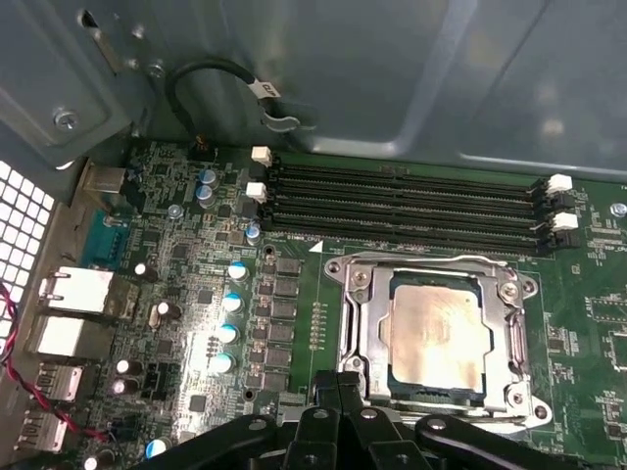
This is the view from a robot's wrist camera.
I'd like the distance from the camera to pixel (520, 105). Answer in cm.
16.4 cm
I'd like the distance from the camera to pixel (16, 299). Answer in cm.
14.0 cm
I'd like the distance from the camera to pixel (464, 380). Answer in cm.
16.4 cm
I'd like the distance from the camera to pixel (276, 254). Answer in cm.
19.0 cm
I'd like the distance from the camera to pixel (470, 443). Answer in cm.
9.3 cm
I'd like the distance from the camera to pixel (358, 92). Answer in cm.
17.0 cm
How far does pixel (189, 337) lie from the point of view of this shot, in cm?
17.5 cm
